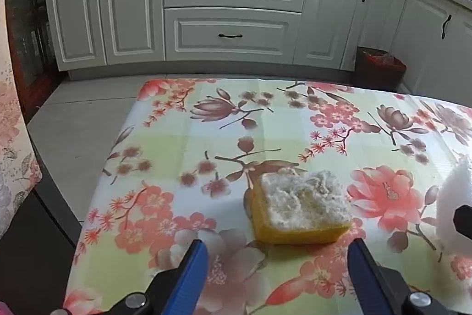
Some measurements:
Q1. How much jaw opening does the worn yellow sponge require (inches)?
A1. 2.6 inches

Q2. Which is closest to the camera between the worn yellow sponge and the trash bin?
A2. the worn yellow sponge

